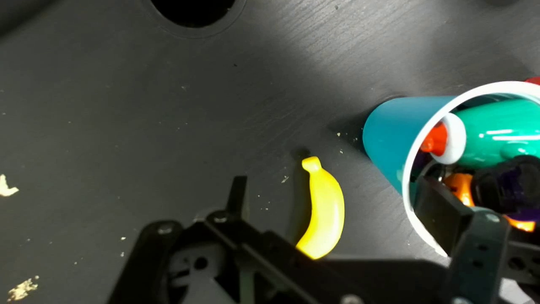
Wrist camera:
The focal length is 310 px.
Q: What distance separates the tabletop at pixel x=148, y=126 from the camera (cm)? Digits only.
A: 26.6
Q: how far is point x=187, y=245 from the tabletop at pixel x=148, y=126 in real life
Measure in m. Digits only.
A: 0.183
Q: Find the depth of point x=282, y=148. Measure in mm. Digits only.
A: 278
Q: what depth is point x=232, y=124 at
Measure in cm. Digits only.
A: 26.9
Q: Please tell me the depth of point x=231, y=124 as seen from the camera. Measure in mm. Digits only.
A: 269
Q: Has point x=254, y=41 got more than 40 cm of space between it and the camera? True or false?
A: false
